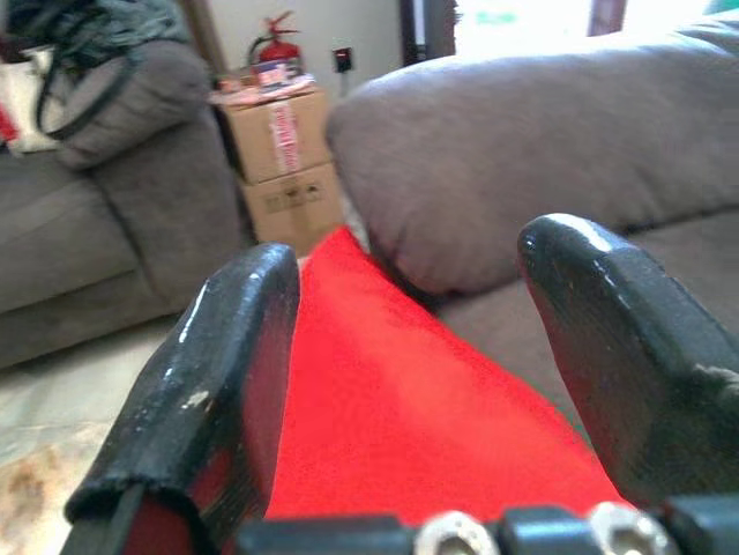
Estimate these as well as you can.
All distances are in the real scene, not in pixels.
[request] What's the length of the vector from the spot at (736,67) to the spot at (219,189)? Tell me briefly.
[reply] Roughly 814 mm.
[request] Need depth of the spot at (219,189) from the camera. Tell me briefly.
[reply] 936 mm from the camera.
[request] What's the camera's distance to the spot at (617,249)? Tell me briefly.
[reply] Around 74 mm.
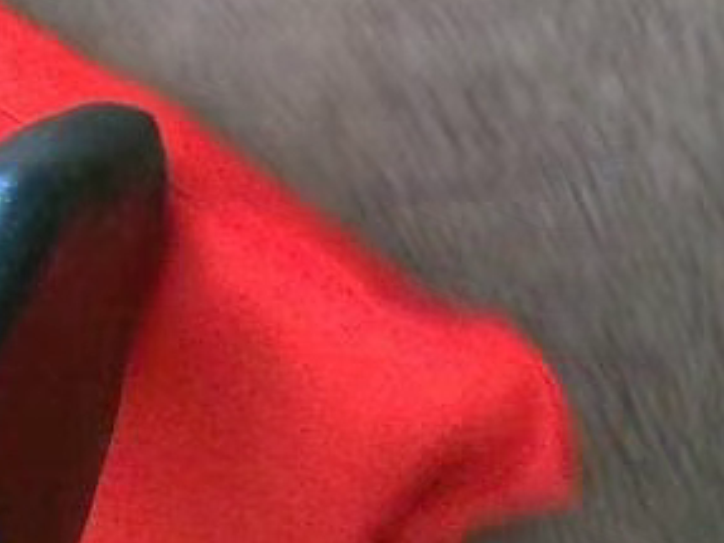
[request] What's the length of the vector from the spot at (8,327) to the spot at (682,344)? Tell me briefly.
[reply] Roughly 69 mm.
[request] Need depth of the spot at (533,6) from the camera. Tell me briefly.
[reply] 109 mm from the camera.
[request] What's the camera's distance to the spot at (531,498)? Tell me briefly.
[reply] Around 109 mm.
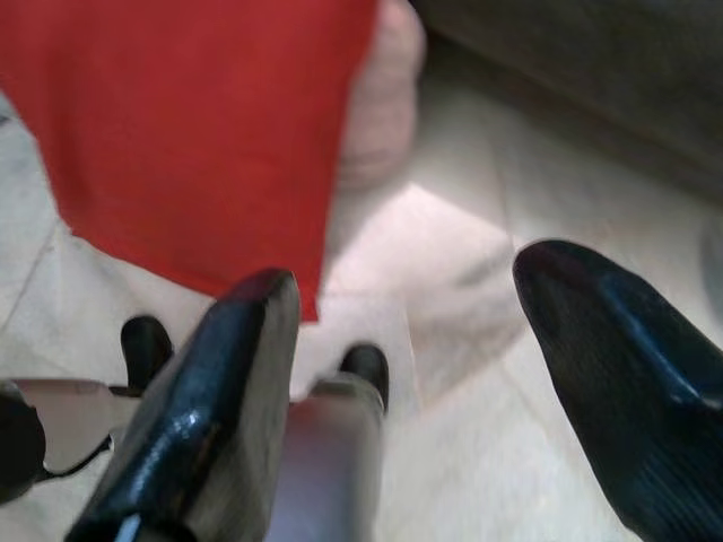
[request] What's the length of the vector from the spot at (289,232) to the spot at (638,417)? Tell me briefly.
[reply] Roughly 479 mm.
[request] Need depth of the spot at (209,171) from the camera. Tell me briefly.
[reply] 423 mm from the camera.
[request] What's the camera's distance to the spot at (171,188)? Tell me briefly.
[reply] Around 457 mm.
